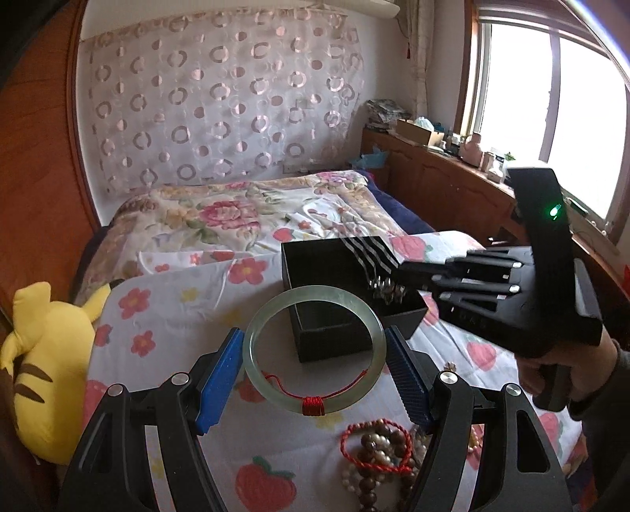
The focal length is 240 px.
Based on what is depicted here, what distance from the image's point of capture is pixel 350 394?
0.095m

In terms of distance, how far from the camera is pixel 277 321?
0.264 metres

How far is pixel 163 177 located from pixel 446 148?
2252mm

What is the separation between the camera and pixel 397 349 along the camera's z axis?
0.095 metres

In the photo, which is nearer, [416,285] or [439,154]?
[416,285]

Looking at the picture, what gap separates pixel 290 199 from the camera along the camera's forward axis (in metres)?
1.132

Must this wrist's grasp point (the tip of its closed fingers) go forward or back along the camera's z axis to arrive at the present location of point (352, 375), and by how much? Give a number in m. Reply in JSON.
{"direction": "forward", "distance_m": 0.089}

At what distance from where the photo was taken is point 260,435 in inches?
6.60

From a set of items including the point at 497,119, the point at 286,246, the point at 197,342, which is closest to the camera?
the point at 197,342

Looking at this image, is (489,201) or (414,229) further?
(489,201)

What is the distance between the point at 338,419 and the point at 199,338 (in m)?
0.166

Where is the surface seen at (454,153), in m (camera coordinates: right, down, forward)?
(1.055, -0.865, 1.463)

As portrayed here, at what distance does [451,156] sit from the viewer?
1.409m

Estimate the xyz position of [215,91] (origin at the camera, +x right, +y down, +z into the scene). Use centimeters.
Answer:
(-74.2, -132.3, 134.5)

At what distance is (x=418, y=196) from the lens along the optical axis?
1.623 m

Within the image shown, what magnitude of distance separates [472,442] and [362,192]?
120.9 cm

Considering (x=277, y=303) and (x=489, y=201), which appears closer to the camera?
(x=277, y=303)

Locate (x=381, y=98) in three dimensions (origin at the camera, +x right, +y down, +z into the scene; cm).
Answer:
(63.1, -160.1, 182.3)

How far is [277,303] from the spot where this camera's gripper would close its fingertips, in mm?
26

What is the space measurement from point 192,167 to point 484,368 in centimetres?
209.1

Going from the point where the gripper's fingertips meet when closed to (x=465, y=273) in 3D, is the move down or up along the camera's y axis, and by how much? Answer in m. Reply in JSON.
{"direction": "up", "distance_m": 0.030}

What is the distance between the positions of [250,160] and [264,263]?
1.806 metres

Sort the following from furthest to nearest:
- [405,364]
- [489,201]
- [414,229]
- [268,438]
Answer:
[489,201], [414,229], [268,438], [405,364]

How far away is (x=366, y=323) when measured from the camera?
115mm

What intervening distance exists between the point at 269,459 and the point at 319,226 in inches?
33.18

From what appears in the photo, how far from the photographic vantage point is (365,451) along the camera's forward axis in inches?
5.84

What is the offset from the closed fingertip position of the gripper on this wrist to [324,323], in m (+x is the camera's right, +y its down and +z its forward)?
(0.011, 0.026, 0.133)
